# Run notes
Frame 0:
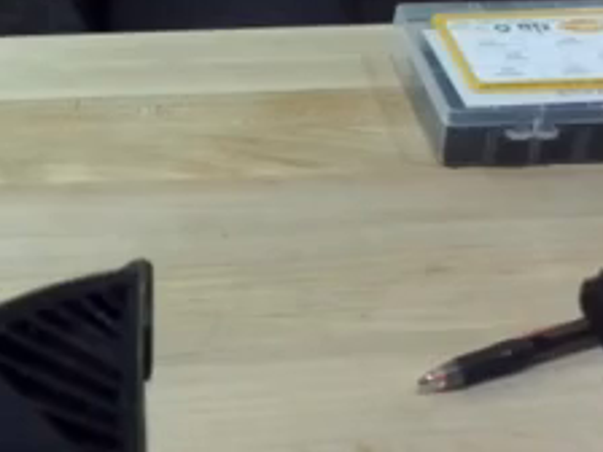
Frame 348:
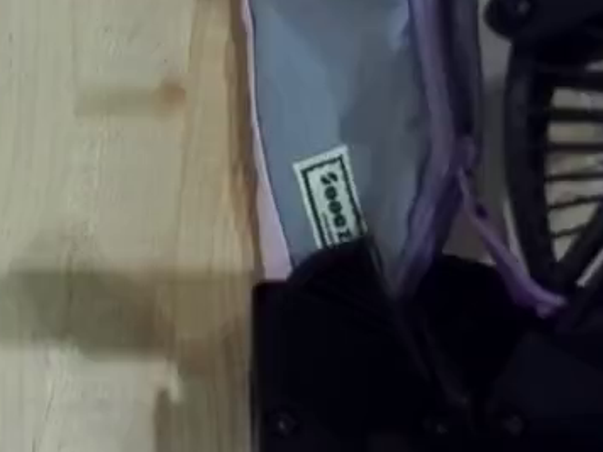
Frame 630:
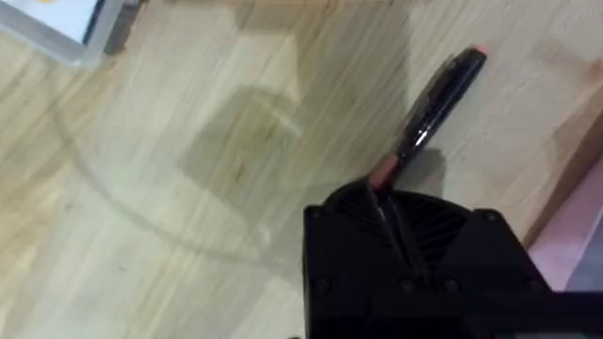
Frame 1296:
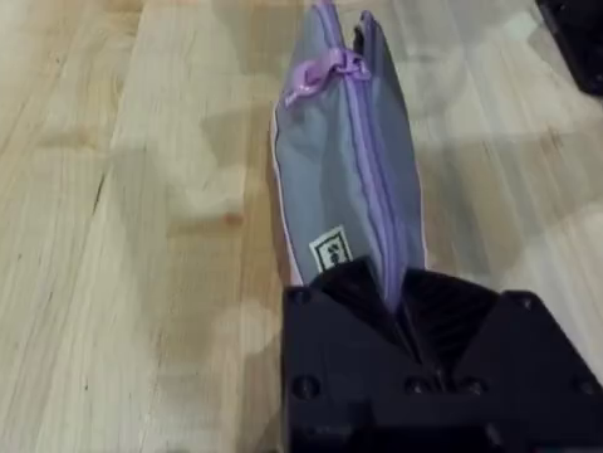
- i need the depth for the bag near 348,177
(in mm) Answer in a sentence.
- The depth of the bag near 348,177 is 206 mm.
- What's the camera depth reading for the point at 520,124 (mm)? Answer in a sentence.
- In this image, the depth of the point at 520,124 is roughly 375 mm.
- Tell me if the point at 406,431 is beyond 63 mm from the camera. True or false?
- true
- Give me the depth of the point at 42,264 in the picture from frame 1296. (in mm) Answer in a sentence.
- Looking through the camera, the point at 42,264 in the picture from frame 1296 is about 251 mm away.
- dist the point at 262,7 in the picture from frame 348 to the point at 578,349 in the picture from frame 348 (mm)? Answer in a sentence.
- The distance from the point at 262,7 in the picture from frame 348 to the point at 578,349 in the picture from frame 348 is 142 mm.
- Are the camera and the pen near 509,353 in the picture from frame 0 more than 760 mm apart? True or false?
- false
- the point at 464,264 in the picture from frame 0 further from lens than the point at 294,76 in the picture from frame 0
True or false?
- false
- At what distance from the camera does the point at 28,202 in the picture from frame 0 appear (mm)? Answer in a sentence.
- The z-distance from the camera to the point at 28,202 in the picture from frame 0 is 484 mm.
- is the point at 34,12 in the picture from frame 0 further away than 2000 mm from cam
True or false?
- true
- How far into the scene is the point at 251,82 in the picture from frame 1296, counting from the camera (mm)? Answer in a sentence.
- The camera's distance to the point at 251,82 in the picture from frame 1296 comes out to 348 mm.
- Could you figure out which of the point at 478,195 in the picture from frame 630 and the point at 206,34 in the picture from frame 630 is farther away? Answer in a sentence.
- As for the point at 478,195 in the picture from frame 630 and the point at 206,34 in the picture from frame 630, the farther away is the point at 478,195 in the picture from frame 630.
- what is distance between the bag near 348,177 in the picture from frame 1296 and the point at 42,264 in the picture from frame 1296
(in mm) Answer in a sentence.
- A straight line from the bag near 348,177 in the picture from frame 1296 to the point at 42,264 in the picture from frame 1296 would be 179 mm long.
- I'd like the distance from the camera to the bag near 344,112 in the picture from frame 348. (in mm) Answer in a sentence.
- The scene depth at the bag near 344,112 in the picture from frame 348 is 194 mm.
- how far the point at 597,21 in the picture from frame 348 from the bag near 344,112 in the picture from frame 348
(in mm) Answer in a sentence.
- The vector from the point at 597,21 in the picture from frame 348 to the bag near 344,112 in the picture from frame 348 has a length of 85 mm.
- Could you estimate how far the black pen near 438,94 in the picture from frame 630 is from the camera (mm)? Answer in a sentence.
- The range from the camera to the black pen near 438,94 in the picture from frame 630 is 188 mm.
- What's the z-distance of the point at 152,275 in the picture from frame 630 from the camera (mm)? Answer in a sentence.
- The camera is separated from the point at 152,275 in the picture from frame 630 by 223 mm.
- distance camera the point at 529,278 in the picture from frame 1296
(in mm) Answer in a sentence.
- Measured from the camera, the point at 529,278 in the picture from frame 1296 is 303 mm away.
